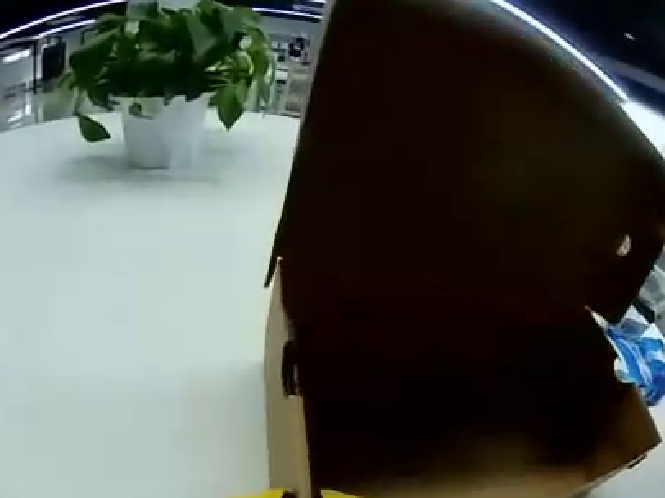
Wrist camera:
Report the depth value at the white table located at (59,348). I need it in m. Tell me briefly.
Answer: About 0.200 metres from the camera.
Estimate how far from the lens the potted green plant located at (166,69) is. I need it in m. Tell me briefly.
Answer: Around 0.384 metres.
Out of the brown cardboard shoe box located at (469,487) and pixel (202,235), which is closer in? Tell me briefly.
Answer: The brown cardboard shoe box located at (469,487) is in front.
